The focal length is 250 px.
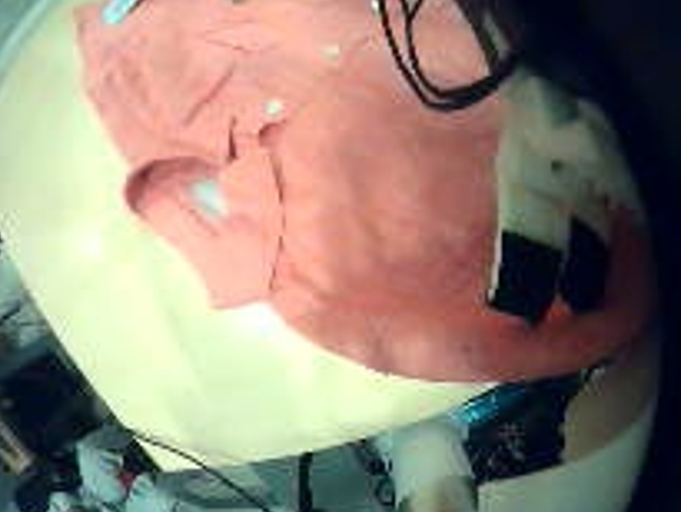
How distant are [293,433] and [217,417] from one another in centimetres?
10.3

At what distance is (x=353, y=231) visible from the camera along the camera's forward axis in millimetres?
209

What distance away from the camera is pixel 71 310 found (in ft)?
0.65

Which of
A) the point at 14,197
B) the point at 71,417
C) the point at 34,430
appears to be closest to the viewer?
the point at 14,197

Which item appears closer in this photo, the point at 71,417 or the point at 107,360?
the point at 107,360

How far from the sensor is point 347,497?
48.4cm

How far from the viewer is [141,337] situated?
0.710 ft

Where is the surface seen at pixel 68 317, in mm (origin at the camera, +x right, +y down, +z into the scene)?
(-369, 61, 197)

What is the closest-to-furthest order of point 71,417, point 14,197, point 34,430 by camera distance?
point 14,197
point 34,430
point 71,417

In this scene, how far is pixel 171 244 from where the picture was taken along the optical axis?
0.641 feet

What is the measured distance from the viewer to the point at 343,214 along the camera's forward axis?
20.7cm

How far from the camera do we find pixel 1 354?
599 mm

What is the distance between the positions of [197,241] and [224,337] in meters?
0.10

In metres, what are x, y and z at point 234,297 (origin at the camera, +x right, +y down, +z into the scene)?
(-0.093, 0.035, 0.209)

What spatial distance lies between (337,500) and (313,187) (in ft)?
2.40

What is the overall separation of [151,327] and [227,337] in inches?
3.88

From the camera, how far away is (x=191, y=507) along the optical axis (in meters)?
1.02

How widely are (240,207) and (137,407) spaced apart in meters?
0.33

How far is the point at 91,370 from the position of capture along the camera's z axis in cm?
21.1

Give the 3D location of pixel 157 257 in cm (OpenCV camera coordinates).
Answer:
(-17.8, -0.8, 20.8)

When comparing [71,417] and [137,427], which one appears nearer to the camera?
[137,427]

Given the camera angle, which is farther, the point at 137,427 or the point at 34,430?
the point at 34,430

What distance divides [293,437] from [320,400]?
71mm
